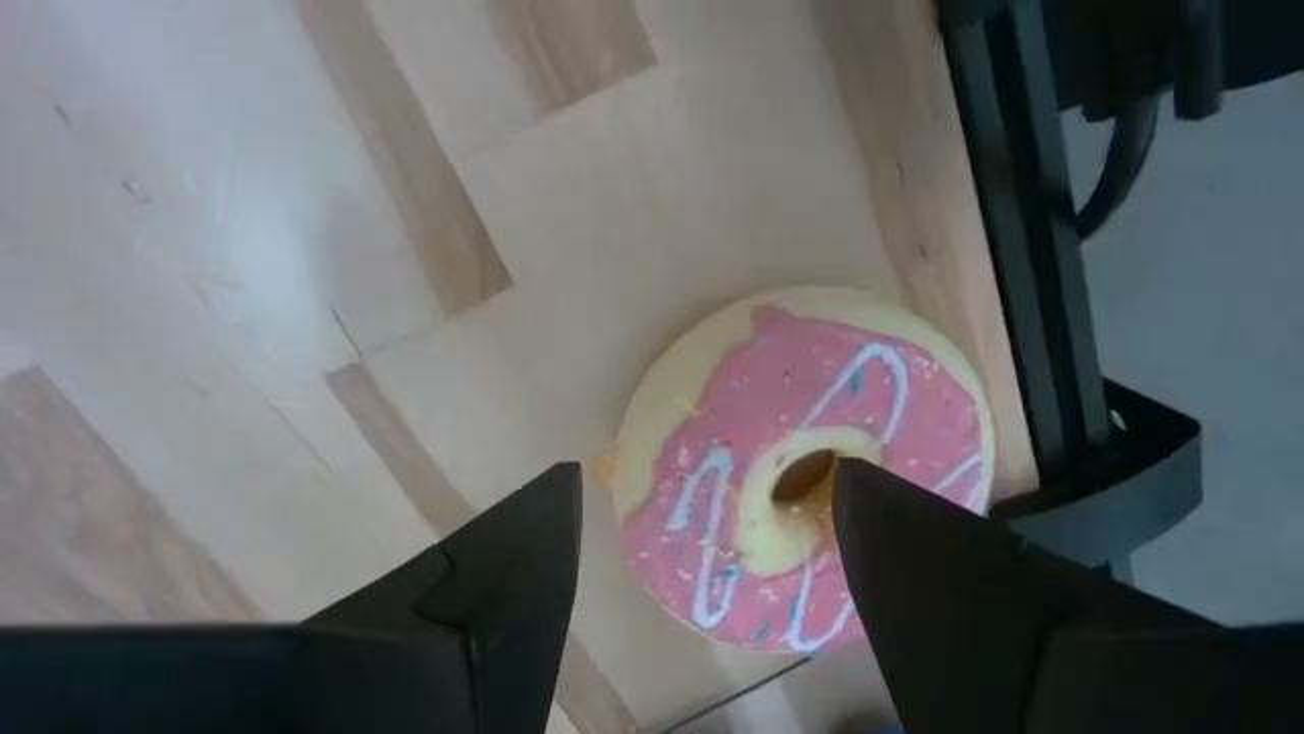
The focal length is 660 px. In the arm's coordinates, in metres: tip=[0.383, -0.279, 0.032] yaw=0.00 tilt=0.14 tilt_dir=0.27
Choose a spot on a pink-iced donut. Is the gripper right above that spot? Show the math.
Pink-iced donut: pixel (811, 374)
Where the gripper would land: (702, 457)
Offset right in the picture: about 0.020 m
Offset up in the picture: about 0.015 m
Picture right, in the arm's axes = (cos(yaw), sin(yaw)) = (cos(0.00), sin(0.00)) = (1.000, 0.000)
Picture up, in the arm's axes = (-sin(yaw), cos(yaw)) = (0.000, 1.000)
Move = offset right * picture right + offset up * picture up = 0.020 * (1.000, 0.000) + 0.015 * (0.000, 1.000) = (0.020, 0.015) m
New position = tip + move = (0.383, -0.279) + (0.020, 0.015) = (0.403, -0.264) m
Length of the move = sqrt(0.020^2 + 0.015^2) = 0.025 m
Lined up (within 0.02 m)? 0.025 >= 0.02, so no
